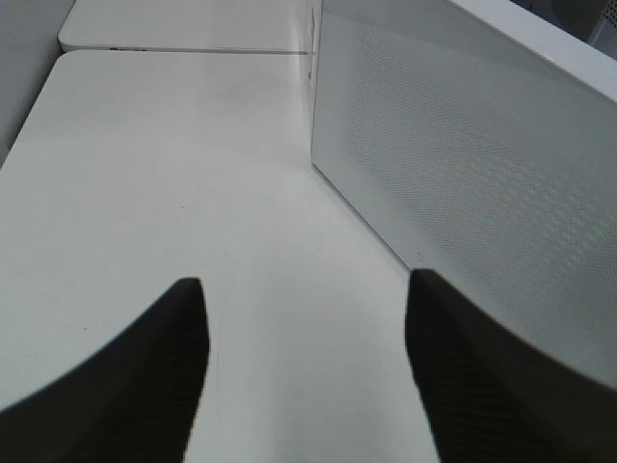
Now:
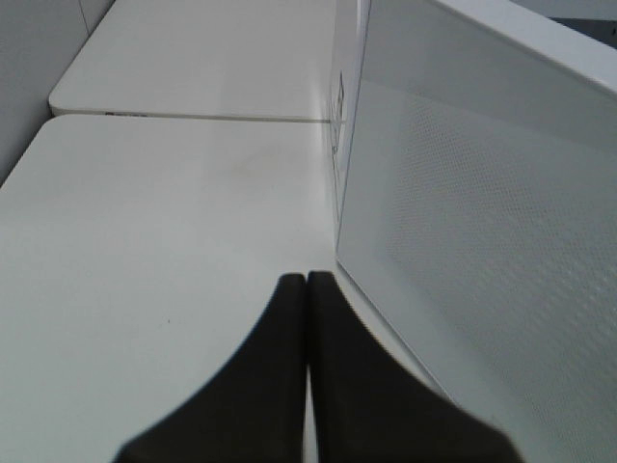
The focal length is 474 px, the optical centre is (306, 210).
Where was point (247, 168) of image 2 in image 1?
[236, 93]
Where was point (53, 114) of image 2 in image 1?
[64, 50]
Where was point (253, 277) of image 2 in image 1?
[246, 177]
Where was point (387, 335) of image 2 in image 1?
[349, 214]
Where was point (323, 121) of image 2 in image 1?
[300, 52]
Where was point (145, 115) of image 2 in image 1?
[144, 49]
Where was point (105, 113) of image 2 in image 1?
[110, 48]
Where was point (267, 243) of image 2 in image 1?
[256, 152]
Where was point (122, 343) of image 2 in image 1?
[150, 224]
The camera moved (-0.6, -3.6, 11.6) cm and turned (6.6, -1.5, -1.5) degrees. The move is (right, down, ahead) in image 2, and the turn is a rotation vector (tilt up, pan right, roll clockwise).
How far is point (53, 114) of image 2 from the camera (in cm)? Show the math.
Same point in image 1: (64, 50)
Lens distortion: small
Without the rotation = (64, 50) rotated by (-6.6, 1.5, 1.5) degrees = (90, 105)
Parallax in x = 90 - 53 = 37 px
Pixels from centre = 90 - 306 = -216 px
Depth = (focal length × move right - pixels from centre × move ahead) / parallax = (474 × (-0.6) - (-216) × 11.6) / 37 = (-284.4 - (-2505.6)) / 37 = 2221.2 / 37 = 60.0 cm
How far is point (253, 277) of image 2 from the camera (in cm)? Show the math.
Same point in image 1: (246, 177)
Lens distortion: small
Without the rotation = (246, 177) rotated by (-6.6, 1.5, 1.5) degrees = (259, 230)
Parallax in y = 230 - 277 = -47 px
Pixels from centre = 230 - 210 = 20 px
Depth = (focal length × move down - pixels from centre × move ahead) / parallax = (474 × (-3.6) - 20 × 11.6) / (-47) = (-1706.4 - 232) / (-47) = -1938.4 / (-47) = 41.2 cm
